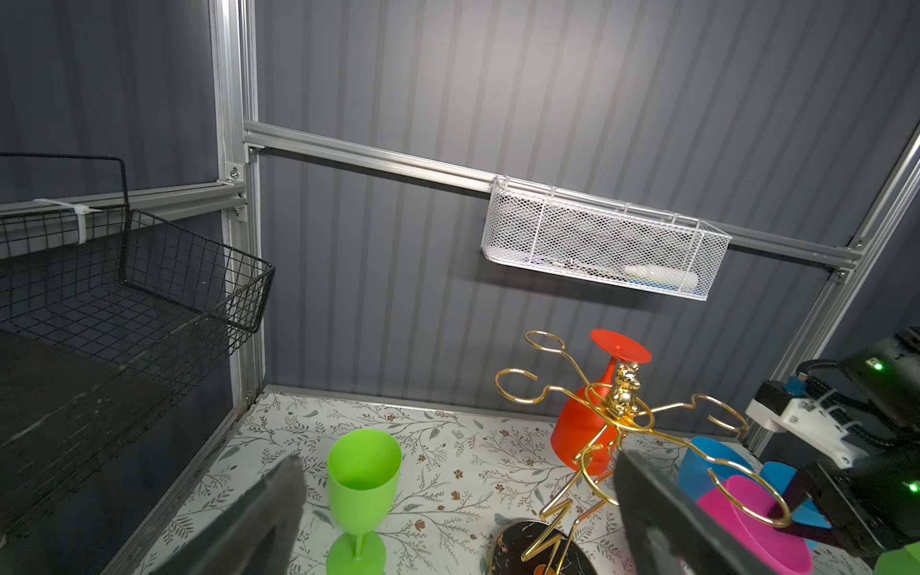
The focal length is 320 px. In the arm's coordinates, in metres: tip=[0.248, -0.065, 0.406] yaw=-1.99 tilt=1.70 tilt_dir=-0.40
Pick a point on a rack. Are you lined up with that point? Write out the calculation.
Rack: at (94, 260)
Spot straight below the gripper: below the image
Gap right in the image ≈ -0.362 m
Gap up in the image ≈ 0.250 m
Image right, in the arm's axes = (cos(yaw), sin(yaw)) = (cos(-1.99), sin(-1.99)) = (-0.407, -0.913)
Image up, in the arm's axes = (-sin(yaw), cos(yaw)) = (0.913, -0.407)
Move = gap right × image right + gap up × image up = -0.362 × (-0.407, -0.913) + 0.250 × (0.913, -0.407) = (0.376, 0.229) m
Goal = tip + move = (0.248, -0.065) + (0.376, 0.229) = (0.624, 0.164) m
Distance to move = √(0.376² + 0.229²) = 0.440 m
Lined up (within 0.02 m)? 0.440 ≥ 0.02, so no
